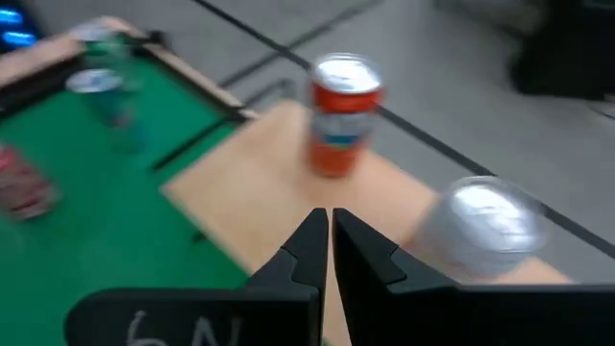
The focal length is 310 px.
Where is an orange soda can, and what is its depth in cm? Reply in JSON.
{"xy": [347, 81], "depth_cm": 26.0}
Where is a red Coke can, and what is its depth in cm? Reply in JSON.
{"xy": [29, 192], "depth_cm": 42.1}
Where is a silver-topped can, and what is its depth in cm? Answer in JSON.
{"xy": [481, 232], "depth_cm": 18.8}
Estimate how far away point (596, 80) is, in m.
1.930
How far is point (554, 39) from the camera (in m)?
1.754
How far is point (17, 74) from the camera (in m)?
0.608
